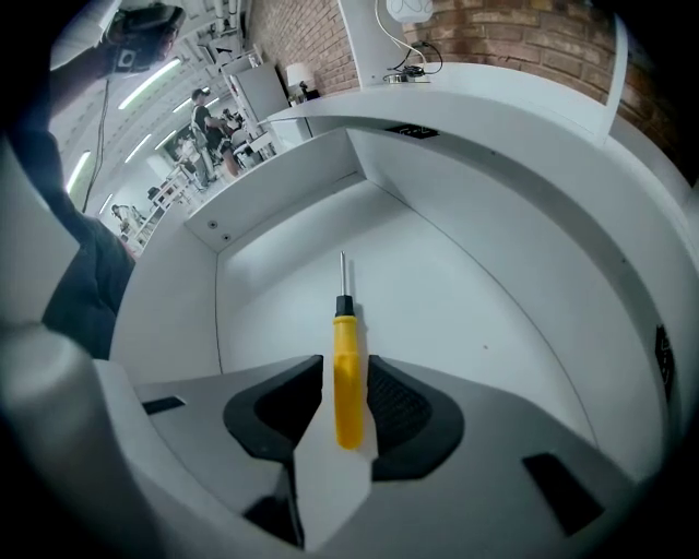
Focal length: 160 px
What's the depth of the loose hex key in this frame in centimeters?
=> no loose hex key in view
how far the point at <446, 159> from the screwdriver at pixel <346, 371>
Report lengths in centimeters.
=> 18.0
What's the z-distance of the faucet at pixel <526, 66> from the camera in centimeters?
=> not in the image
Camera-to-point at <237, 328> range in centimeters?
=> 17.4
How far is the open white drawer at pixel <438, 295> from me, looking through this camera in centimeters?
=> 13.3
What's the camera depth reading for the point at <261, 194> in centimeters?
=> 23.1
